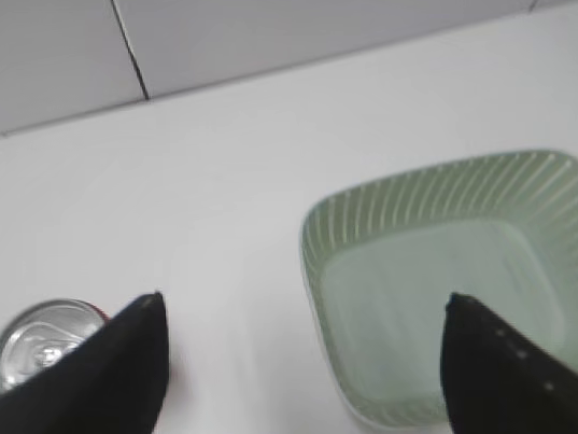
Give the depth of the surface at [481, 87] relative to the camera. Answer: 54.1cm
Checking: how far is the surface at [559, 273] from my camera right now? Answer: 43.2cm
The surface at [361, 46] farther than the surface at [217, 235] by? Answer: 12.0cm
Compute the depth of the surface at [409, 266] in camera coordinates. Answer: 43.8cm
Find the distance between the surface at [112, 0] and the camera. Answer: 41.3cm
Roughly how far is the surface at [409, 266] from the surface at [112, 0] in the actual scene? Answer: 31.9cm
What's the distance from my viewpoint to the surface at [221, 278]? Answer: 42.7cm
